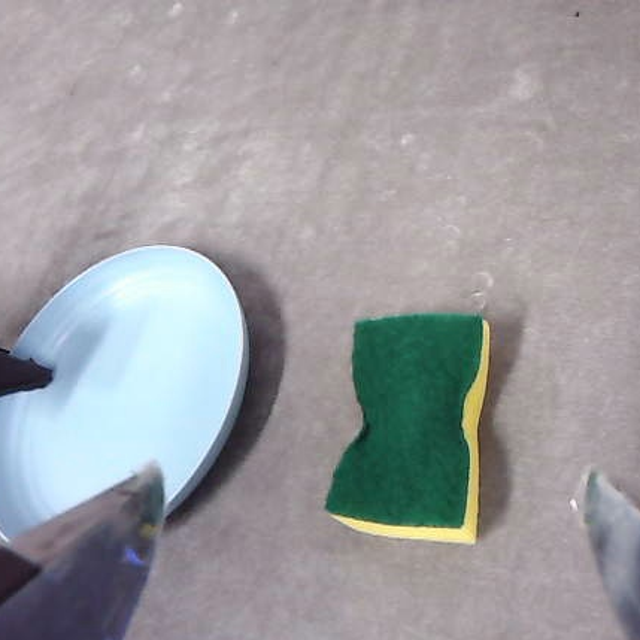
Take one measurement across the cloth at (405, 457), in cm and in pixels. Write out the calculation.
Real size ≈ 10.3 cm
Edges: (400, 537), (416, 314)
Apparent size = √((416 − 400)² + (537 − 314)²) = 224 px
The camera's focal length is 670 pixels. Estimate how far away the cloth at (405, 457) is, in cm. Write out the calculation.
Depth = focal length × real size / apparent size = 670 × 10.3 / 224 = 30.8 cm
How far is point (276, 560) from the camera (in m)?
0.343
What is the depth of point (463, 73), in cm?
42.9
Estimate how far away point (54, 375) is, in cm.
46.5
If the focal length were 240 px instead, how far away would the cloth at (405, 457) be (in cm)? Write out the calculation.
Depth = focal length × real size / apparent size = 240 × 10.3 / 224 = 11.0 cm
